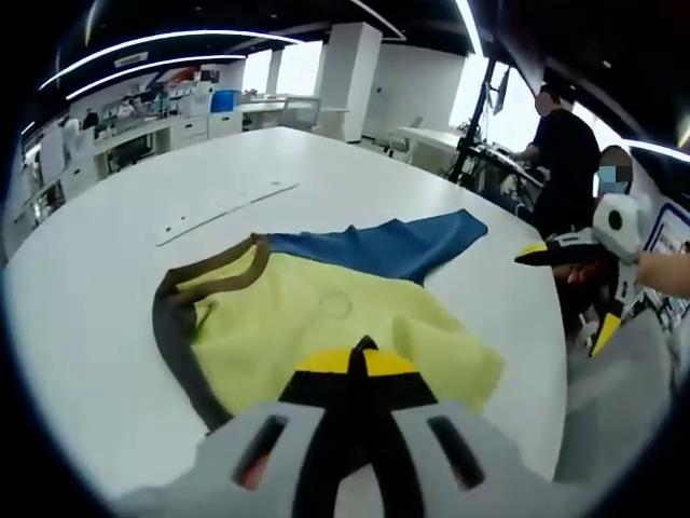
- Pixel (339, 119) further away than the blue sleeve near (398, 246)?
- Yes
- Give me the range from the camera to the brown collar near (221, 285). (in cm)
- Roughly 20.4 centimetres.
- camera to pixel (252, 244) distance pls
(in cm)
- Close to 26.9 centimetres.
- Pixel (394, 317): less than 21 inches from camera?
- Yes
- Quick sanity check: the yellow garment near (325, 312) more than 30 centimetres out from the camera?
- No
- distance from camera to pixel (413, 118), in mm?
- About 4193 millimetres.
